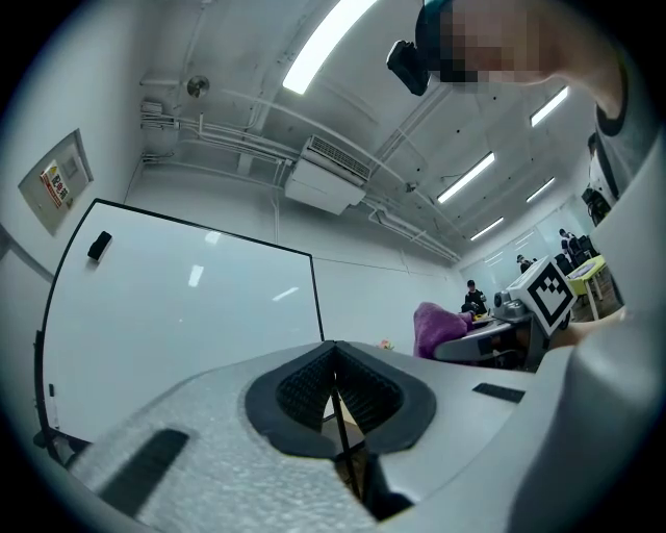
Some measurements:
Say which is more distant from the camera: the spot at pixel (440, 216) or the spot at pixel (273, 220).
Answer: The spot at pixel (440, 216)
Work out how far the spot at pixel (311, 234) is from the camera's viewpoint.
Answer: 2.09 metres
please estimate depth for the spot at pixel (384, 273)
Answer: 2.56 metres
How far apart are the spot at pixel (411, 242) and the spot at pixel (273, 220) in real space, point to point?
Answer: 3.46 metres
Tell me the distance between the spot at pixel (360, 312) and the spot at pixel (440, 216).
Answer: 3.96 metres
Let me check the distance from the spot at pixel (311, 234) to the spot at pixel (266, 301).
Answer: 1.52 metres
